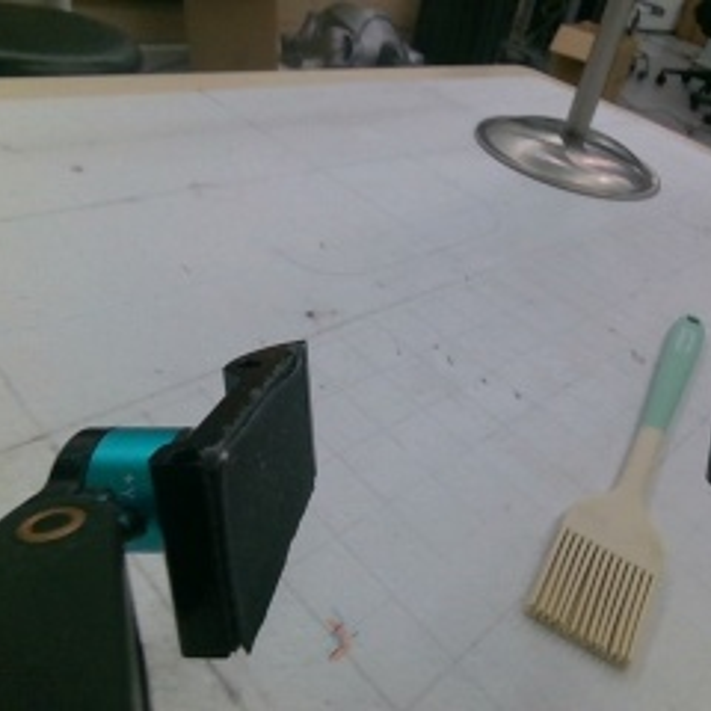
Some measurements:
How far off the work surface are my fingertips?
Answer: The tips are 8.5 cm up.
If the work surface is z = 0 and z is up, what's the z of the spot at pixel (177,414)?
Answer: Its height is 0.0 cm.
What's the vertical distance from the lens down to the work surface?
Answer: It's 15.5 cm up.
